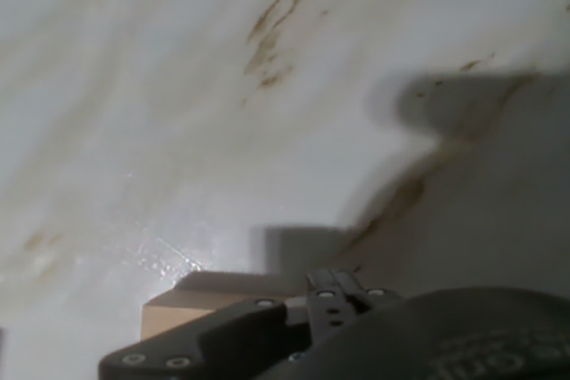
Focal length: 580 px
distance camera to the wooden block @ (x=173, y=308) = 0.23 metres
